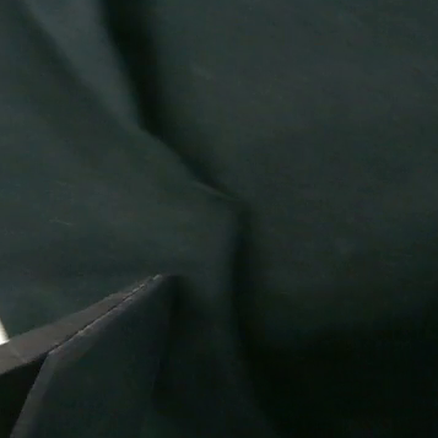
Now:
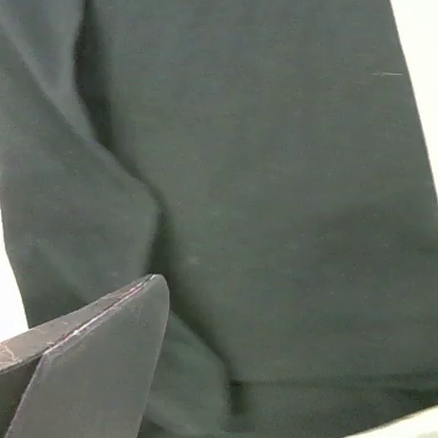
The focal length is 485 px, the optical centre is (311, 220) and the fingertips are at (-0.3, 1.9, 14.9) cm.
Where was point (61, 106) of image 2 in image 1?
[73, 51]
